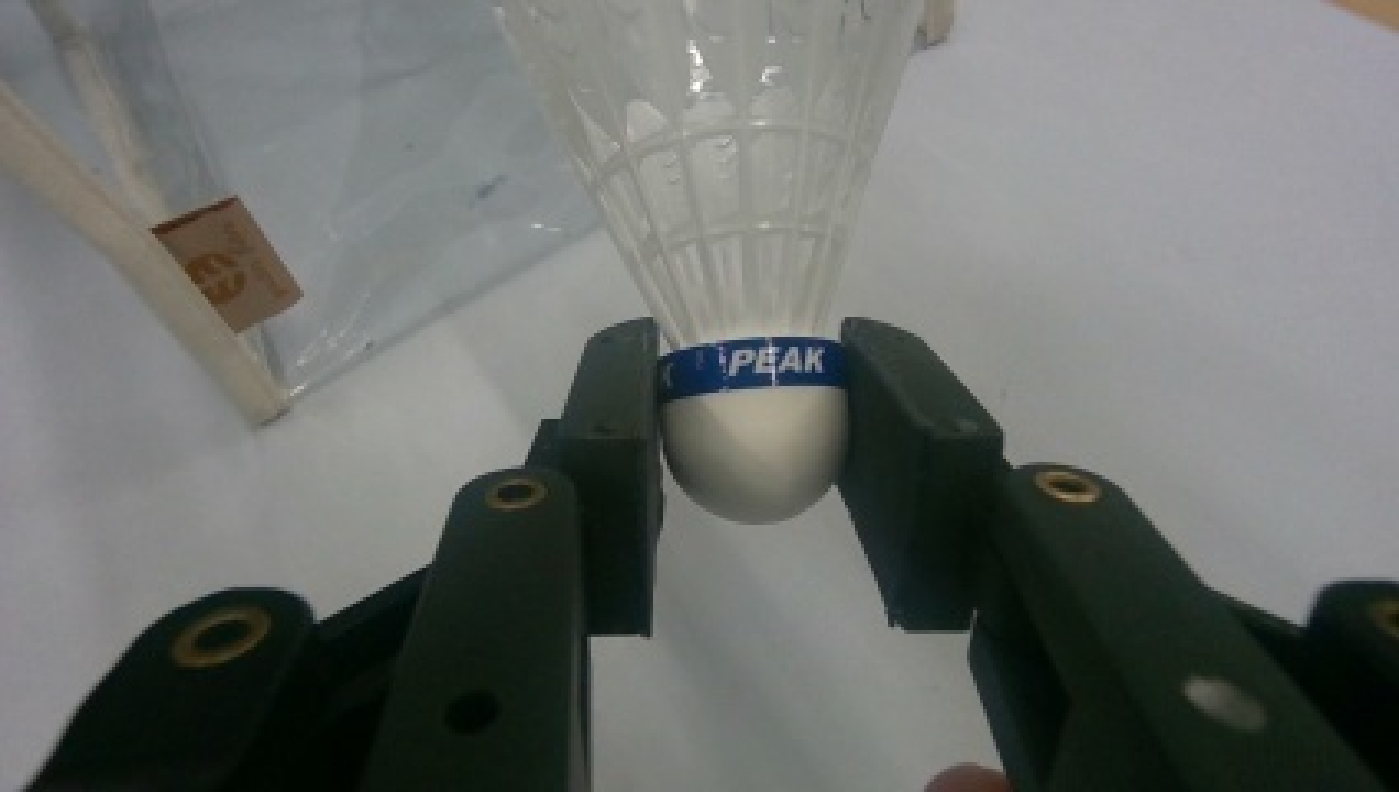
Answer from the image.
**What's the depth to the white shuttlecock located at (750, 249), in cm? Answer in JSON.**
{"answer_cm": 9.8}

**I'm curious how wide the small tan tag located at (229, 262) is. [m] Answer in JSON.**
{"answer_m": 0.017}

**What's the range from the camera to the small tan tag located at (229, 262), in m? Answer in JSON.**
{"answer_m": 0.156}

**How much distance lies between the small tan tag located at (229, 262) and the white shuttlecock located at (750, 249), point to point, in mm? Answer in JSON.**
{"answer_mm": 124}

